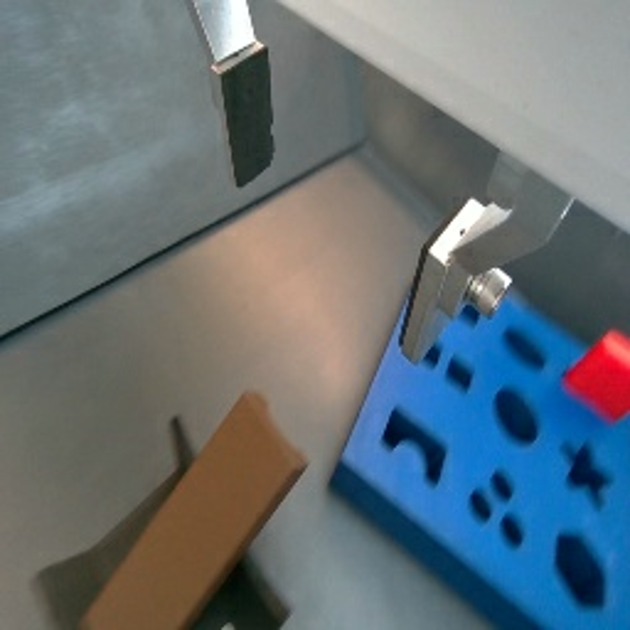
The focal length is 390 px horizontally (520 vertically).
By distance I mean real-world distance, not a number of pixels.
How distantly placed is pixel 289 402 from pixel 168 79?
288mm

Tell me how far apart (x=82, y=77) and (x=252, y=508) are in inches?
13.61

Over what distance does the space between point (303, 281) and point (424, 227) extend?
194 millimetres

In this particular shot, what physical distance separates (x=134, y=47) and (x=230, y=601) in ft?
1.305

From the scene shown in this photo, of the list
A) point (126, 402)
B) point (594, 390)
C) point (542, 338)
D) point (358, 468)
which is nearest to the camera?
point (358, 468)

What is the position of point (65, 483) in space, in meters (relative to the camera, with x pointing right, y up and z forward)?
(-0.189, -0.099, 0.296)

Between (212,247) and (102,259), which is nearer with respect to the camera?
(102,259)

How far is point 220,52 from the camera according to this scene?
134mm

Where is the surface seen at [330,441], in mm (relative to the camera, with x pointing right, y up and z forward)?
(22, -88, 355)

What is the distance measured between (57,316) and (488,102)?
396 millimetres

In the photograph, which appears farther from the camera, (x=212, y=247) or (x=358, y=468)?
(x=212, y=247)

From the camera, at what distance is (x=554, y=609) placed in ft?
0.899

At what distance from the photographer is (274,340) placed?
0.394 meters

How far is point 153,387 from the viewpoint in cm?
34.6

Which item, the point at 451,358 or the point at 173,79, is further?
the point at 173,79

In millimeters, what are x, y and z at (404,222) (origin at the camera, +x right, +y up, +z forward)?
(132, 94, 520)

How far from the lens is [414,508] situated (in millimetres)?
289

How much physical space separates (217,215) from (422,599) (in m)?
0.355

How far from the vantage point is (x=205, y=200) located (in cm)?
43.8

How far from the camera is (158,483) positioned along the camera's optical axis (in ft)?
1.014

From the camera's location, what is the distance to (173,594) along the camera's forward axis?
22.2 cm

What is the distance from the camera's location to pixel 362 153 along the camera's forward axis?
57.5 cm

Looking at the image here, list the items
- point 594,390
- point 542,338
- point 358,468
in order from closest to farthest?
point 358,468
point 594,390
point 542,338
